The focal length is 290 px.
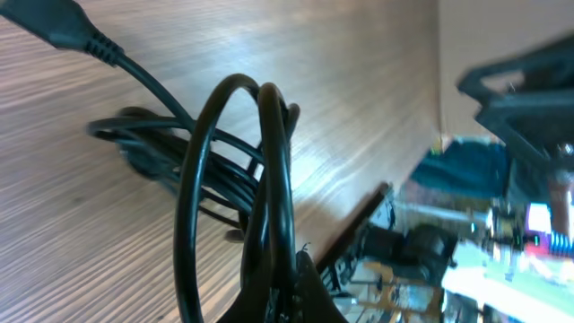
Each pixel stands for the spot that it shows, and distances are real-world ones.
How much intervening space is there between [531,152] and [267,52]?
262 millimetres

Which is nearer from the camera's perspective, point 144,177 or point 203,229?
point 144,177

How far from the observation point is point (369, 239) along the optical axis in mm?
500

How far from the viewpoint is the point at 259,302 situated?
61mm

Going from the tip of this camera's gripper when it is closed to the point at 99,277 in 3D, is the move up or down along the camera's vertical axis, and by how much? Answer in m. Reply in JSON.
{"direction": "down", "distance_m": 0.060}

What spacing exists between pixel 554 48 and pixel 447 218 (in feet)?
7.455

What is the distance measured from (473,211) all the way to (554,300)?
6.527 feet

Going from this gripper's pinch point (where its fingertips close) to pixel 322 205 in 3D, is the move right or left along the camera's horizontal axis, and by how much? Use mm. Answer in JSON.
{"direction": "right", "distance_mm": 55}

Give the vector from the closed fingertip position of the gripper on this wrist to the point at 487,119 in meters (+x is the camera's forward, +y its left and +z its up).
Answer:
(0.081, -0.123, 0.060)

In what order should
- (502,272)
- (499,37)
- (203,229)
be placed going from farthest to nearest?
(499,37)
(502,272)
(203,229)

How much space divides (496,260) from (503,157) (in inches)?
43.11

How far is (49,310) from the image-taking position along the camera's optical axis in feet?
0.697

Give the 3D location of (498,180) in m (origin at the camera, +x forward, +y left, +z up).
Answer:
(1.307, -0.956, -0.084)

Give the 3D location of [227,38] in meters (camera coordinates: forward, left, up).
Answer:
(0.292, 0.061, 0.125)

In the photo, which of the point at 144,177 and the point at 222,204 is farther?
the point at 222,204

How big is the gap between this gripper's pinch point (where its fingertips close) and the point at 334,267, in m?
0.388

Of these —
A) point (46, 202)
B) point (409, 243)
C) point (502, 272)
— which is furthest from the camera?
point (409, 243)

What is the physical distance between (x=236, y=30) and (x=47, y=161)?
20.3cm

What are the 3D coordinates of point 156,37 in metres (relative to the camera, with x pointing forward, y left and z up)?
(0.243, 0.110, 0.105)

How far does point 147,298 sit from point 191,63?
0.221 meters

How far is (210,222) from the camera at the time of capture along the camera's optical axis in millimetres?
306

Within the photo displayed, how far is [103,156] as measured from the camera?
0.740ft

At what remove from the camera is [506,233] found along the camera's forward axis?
187.1 cm

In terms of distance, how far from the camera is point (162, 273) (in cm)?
27.4

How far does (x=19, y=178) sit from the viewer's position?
0.191 m

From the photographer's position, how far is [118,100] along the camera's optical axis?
0.229 meters

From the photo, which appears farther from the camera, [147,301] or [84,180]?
[147,301]
